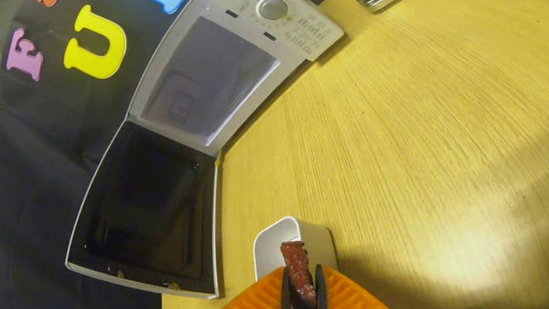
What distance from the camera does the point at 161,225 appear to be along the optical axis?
0.35 meters

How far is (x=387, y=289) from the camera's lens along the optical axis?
150 millimetres

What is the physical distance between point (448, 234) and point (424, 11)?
307 mm

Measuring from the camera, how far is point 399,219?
0.559 feet

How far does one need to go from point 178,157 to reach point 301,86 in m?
0.28

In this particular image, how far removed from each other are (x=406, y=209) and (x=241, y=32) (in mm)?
355

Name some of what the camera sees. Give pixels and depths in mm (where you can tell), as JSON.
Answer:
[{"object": "microwave", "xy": [235, 50], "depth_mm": 392}, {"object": "food", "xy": [299, 282]}]

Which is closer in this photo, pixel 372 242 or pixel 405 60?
pixel 372 242

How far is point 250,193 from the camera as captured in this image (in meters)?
0.39

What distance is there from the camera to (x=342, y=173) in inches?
9.61

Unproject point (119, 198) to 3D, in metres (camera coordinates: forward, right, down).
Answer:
(0.337, -0.244, 0.072)

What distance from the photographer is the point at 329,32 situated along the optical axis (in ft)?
1.09

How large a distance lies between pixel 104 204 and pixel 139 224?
66 millimetres

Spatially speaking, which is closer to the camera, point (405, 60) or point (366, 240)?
point (366, 240)

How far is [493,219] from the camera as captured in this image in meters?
0.11

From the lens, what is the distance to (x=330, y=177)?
10.08 inches

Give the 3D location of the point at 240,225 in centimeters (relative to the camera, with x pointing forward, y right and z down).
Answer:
(37.7, -5.4, 12.5)

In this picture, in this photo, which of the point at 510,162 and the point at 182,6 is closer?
the point at 510,162
